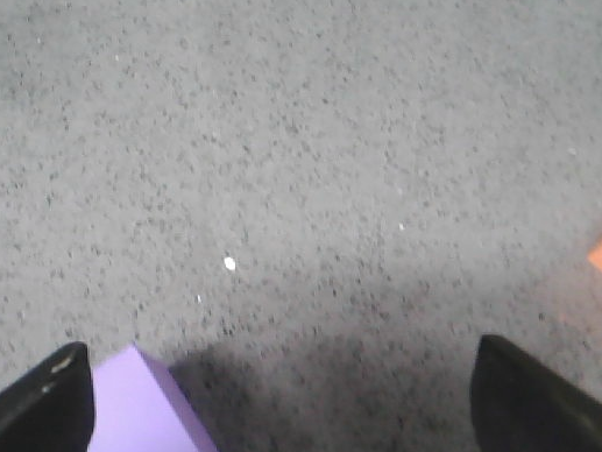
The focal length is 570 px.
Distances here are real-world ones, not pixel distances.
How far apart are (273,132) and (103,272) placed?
0.354 feet

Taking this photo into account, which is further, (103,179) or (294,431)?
(103,179)

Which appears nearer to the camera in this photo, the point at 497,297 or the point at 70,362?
the point at 70,362

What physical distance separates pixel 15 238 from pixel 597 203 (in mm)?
279

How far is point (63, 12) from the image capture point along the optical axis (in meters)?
0.316

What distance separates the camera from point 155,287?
0.857 ft

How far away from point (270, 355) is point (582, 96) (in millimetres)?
210

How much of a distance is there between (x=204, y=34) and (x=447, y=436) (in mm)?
235

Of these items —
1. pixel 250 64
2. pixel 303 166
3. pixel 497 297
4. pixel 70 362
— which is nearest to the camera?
pixel 70 362

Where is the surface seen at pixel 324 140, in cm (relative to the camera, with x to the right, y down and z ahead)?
(1.2, -4.4, 29.2)

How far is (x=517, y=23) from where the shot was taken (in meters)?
0.323

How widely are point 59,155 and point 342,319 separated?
161mm

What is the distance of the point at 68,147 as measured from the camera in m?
0.286

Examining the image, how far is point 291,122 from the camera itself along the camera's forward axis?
0.968 ft

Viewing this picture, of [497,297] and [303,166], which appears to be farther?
[303,166]

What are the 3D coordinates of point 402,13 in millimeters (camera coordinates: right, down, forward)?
(56, -118, 323)

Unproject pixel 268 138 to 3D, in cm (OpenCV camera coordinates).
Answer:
(-1.7, -4.5, 29.1)

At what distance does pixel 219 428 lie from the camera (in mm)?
240

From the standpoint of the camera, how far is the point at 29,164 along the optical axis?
11.09 inches

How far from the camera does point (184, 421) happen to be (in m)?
0.194

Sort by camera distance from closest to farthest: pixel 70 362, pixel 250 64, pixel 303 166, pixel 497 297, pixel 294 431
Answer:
pixel 70 362
pixel 294 431
pixel 497 297
pixel 303 166
pixel 250 64

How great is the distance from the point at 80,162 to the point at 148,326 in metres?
0.092

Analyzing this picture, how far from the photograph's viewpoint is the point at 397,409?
24.6cm
